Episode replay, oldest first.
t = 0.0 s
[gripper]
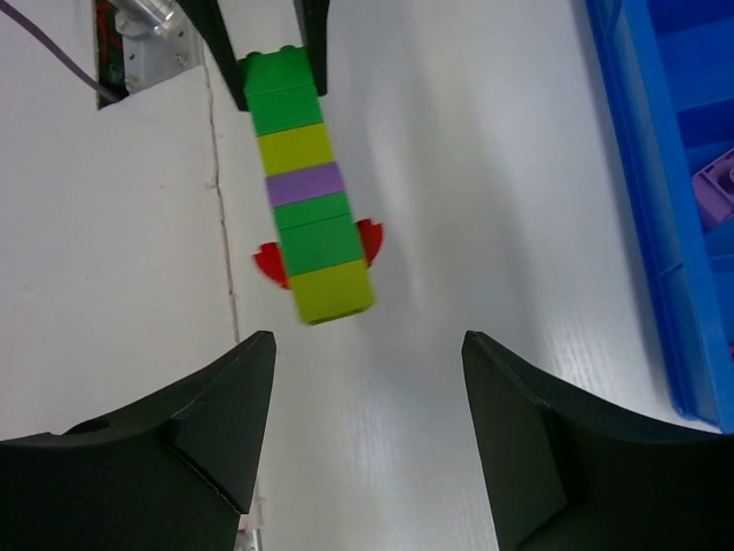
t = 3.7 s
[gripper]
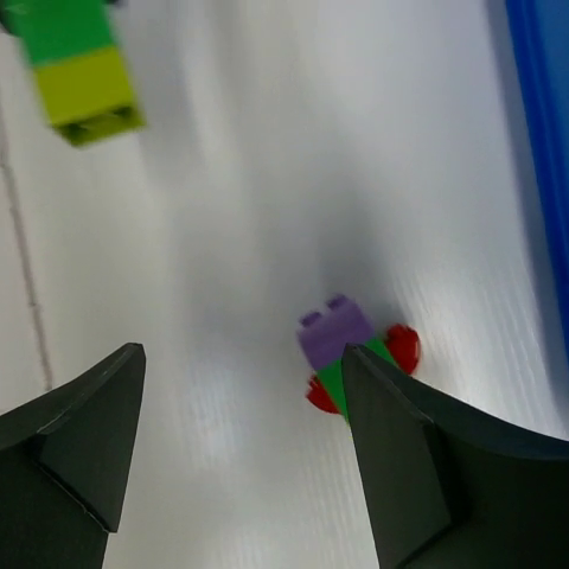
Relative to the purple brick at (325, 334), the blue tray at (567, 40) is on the right in the image.
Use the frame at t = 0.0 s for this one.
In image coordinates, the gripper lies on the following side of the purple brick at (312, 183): right.
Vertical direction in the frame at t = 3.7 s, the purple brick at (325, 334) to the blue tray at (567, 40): up.
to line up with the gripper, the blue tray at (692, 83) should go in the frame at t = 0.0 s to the left.
